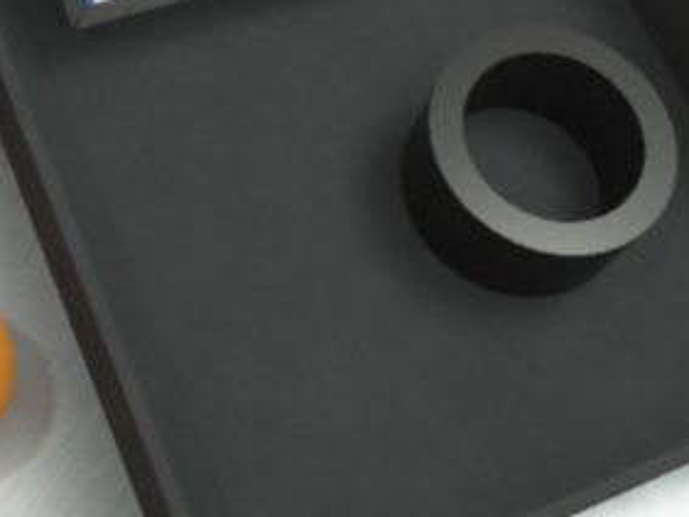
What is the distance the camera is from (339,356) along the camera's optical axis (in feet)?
1.615

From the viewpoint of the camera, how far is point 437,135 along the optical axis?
1.583ft

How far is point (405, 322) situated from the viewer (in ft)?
1.651

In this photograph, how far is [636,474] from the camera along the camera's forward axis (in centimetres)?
42.1

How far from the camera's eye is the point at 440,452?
48.6cm

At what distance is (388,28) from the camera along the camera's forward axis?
555 mm

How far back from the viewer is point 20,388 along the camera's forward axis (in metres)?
0.465

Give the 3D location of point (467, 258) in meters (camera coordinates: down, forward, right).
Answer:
(0.000, 0.501, 0.049)

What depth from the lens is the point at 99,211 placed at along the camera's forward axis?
19.47 inches

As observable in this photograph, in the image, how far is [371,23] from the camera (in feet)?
1.817
